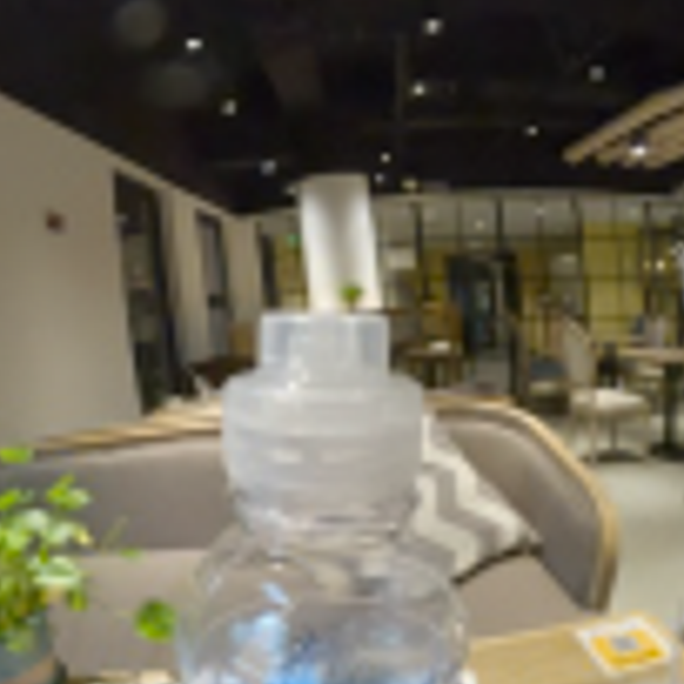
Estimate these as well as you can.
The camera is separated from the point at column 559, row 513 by 46.8 in.
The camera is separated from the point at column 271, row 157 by 208.7 in.
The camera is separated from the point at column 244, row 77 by 162.6 in.
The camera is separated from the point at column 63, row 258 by 109.4 in.
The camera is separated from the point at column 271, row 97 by 183.6 in.
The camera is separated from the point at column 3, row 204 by 87.1 in.
